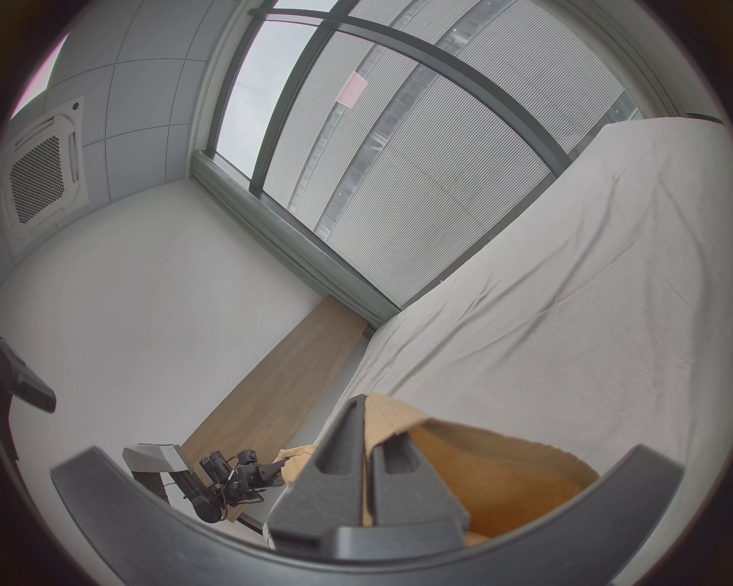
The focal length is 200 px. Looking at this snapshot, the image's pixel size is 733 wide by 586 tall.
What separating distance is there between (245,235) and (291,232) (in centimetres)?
53.5

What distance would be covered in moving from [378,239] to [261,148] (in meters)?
1.190

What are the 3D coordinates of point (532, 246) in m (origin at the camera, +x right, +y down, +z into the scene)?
(0.558, -0.160, 0.529)

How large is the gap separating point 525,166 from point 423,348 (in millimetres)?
1069

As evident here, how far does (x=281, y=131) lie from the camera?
1159mm

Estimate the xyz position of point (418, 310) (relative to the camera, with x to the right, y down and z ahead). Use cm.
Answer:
(29.9, 9.3, 109.4)

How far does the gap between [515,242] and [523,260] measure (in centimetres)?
16.8

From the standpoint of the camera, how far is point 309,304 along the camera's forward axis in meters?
1.495

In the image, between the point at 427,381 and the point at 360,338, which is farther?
the point at 360,338

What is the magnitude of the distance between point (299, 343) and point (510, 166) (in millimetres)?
1582

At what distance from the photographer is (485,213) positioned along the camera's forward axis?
0.957 m

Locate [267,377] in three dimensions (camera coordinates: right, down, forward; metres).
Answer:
(-0.534, 0.455, 0.962)

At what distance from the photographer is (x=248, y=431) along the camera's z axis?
2.450ft

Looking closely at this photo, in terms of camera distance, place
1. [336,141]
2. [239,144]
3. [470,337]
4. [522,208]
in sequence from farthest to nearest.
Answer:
[239,144], [336,141], [522,208], [470,337]

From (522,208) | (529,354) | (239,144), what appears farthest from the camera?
(239,144)

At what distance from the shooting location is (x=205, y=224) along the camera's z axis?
4.391ft

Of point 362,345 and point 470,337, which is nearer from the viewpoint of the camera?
point 470,337

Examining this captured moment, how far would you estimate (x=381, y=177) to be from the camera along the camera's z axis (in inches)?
43.33

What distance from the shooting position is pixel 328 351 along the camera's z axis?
1250 millimetres

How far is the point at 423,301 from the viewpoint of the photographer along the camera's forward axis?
112.9 cm

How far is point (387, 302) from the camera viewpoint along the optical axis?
1415 mm

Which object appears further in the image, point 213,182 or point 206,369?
point 213,182

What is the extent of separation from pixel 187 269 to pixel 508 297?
173.4 cm
